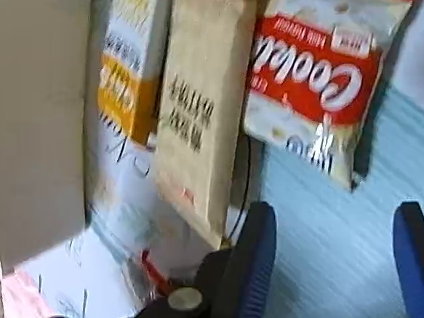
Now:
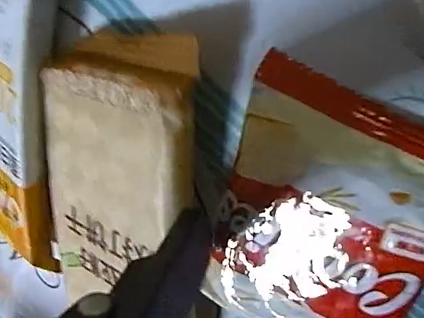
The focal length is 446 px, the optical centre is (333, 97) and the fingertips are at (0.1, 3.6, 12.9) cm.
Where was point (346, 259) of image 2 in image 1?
[311, 62]
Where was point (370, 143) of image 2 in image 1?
out of view
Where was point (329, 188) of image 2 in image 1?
[300, 8]
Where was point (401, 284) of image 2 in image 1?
[347, 78]
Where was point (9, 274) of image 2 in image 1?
[115, 179]
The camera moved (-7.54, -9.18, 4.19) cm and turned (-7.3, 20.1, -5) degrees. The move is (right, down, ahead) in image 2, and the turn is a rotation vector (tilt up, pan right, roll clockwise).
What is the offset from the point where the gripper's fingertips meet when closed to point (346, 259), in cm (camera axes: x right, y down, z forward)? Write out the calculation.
Same point in image 1: (311, 62)
Lens distortion: small
Without the rotation = (311, 62) rotated by (7.3, -20.1, 5) degrees = (149, -11)
Parallax in y = -11 - 259 = -270 px
Pixels from centre = -11 - 97 = -108 px
Depth = (focal length · move down - pixels from centre · move ahead) / parallax = (446 · (-9.18) - (-108) · 4.19) / (-270) = (-4094.28 - (-452.52)) / (-270) = -3641.76 / (-270) = 13.5 cm
Right of the camera ≈ 0.4 cm
Down from the camera ≈ 5.1 cm
From the fingertips = (right, down, depth) - fingertips = (0.4, 5.1, 13.5) - (0.1, 3.6, 12.9) = (0.3, 1.5, 0.6) cm
Is that point where the fingertips would close? maybe
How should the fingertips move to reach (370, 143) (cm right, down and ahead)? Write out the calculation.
Same point in image 1: out of view, so can't triangulate
Depth by eye ≈ 12.3 cm
Right of the camera = (x - centre x) · depth / focal length = (370 - 333) · 12.3 / 446 = 1.0 cm
Down from the camera = (y - centre y) · depth / focal length = (143 - 97) · 12.3 / 446 = 1.3 cm
From the fingertips = (right, down, depth) - fingertips = (1.0, 1.3, 12.3) - (0.1, 3.6, 12.9) = (0.9, -2.3, -0.6) cm
Is that point where the fingertips would close? no
